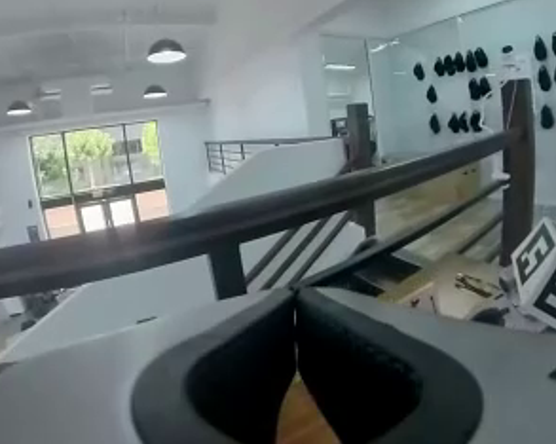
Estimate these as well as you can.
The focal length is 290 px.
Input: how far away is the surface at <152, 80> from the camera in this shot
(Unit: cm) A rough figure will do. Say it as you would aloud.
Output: five hundred sixteen centimetres
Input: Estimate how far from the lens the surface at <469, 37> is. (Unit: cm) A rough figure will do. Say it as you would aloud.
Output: two hundred fifty-two centimetres
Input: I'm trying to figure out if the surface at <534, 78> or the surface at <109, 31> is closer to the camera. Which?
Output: the surface at <534, 78>
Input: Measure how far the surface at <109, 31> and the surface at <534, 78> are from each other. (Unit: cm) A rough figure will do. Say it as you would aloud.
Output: six hundred thirty-nine centimetres
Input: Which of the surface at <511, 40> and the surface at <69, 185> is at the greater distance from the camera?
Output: the surface at <69, 185>
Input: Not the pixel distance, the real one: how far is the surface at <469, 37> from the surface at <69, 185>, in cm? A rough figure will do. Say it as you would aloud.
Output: seven hundred fifty-three centimetres
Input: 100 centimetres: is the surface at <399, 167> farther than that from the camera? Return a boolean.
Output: false
